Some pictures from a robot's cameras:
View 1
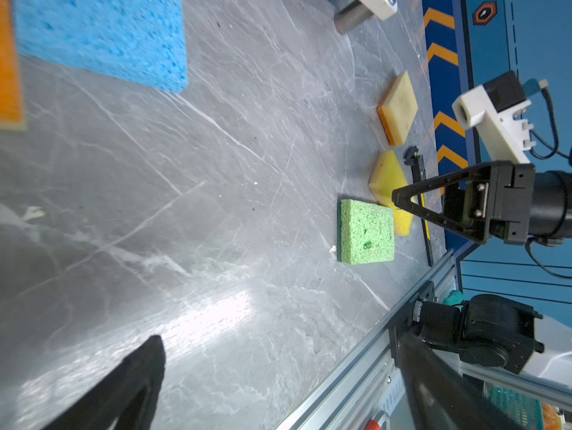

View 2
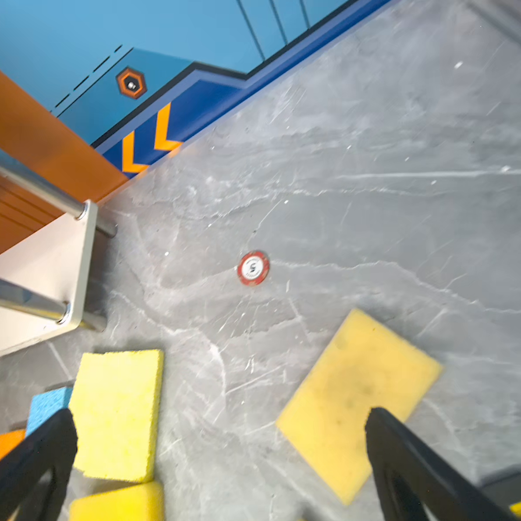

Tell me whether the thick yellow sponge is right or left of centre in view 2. Right
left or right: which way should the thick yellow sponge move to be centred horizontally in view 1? Left
